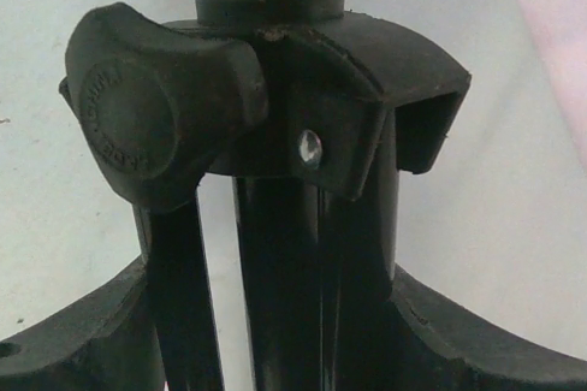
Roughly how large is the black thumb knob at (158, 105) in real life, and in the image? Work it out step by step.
Physical size ≈ 2.3 cm
Opposite edges: (128, 200), (182, 34)
Size in the image = √((182 − 128)² + (200 − 34)²) = 175 px
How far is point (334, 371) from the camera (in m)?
0.089
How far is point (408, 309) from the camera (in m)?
0.090
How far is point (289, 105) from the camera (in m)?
0.074
